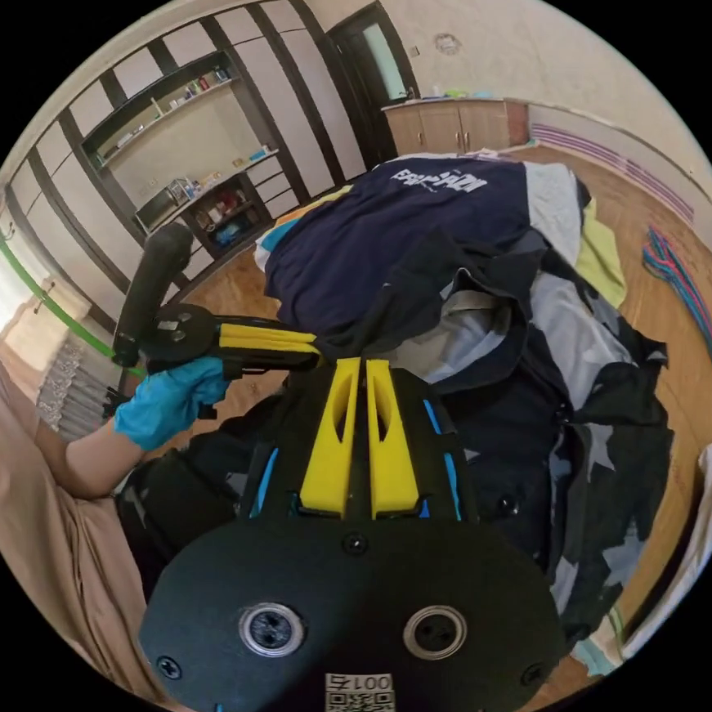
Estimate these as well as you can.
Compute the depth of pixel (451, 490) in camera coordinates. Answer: 2.3 in
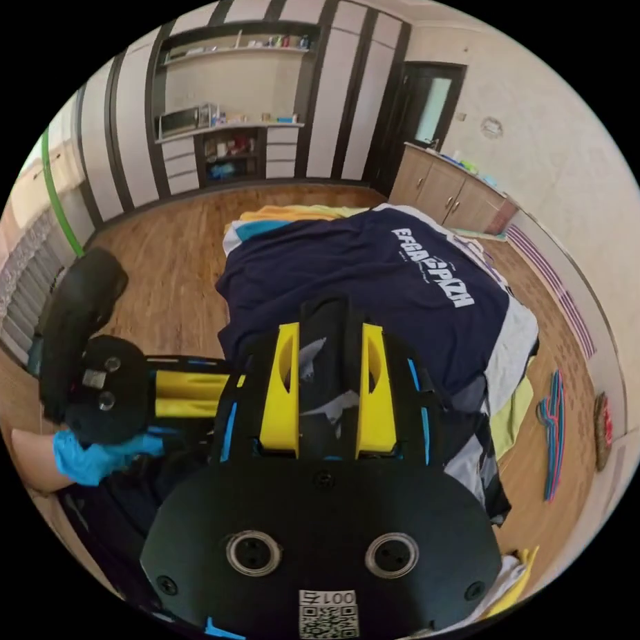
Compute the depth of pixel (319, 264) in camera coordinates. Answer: 13.4 in
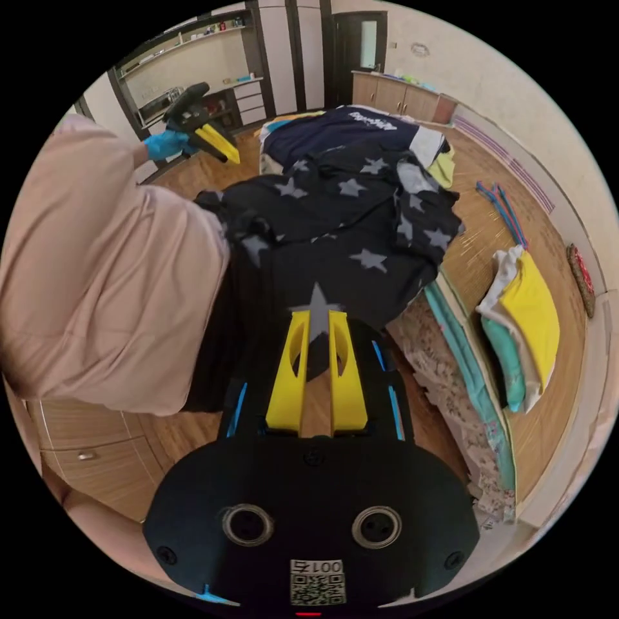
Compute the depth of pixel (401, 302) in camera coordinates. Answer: 11.6 in
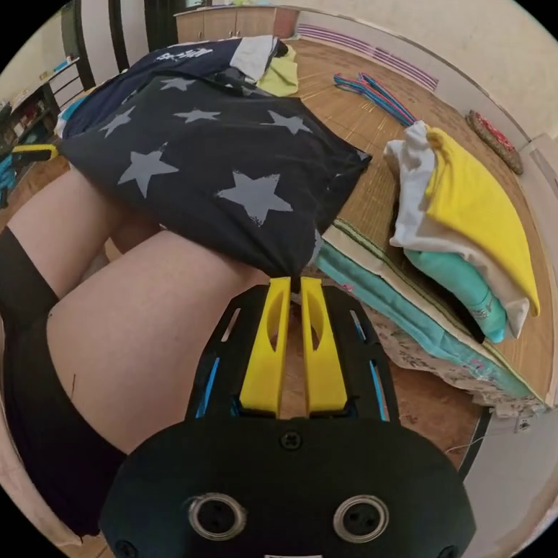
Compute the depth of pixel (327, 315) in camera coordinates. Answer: 3.5 in
